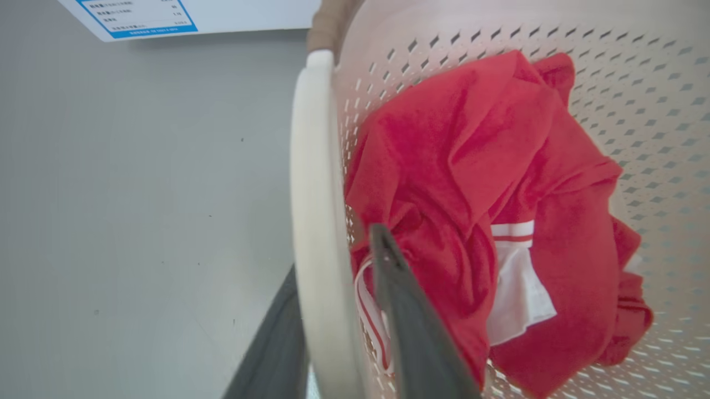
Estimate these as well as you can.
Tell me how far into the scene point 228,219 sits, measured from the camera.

0.219 m.

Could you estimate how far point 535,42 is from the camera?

0.158 m.

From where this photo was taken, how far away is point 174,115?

0.225 m.

